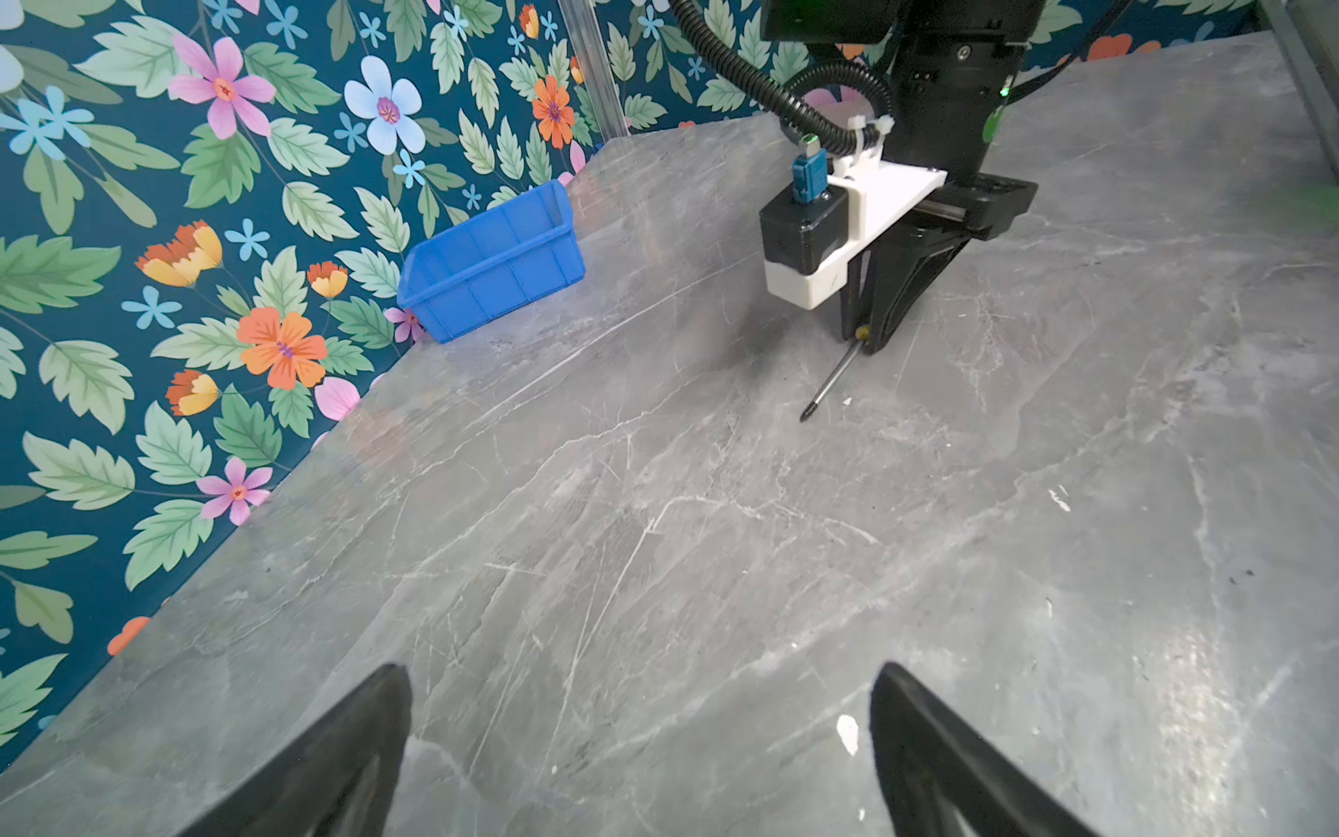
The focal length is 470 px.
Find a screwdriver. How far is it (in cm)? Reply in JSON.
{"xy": [833, 379], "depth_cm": 32.3}
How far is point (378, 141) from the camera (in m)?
0.533
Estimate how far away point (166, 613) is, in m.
0.400
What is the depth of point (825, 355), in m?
0.343
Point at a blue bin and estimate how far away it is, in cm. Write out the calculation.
Pixel: (492, 265)
Opposite edges: (404, 308), (573, 226)
Span in the image = √((573 − 404)² + (308 − 226)²) = 188 px
Actual span ≈ 19.4 cm
Depth = focal length × actual span ÷ span in the image = 470 × 19.4 ÷ 188 = 48.5 cm
